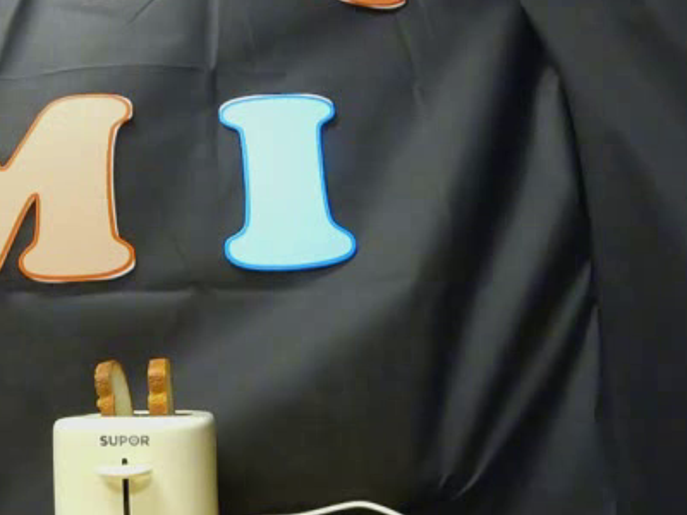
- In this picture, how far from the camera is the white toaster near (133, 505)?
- 13.8 inches
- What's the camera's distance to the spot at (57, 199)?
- 29.0 inches
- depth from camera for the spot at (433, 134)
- 34.3 inches
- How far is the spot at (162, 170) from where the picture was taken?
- 31.5 inches
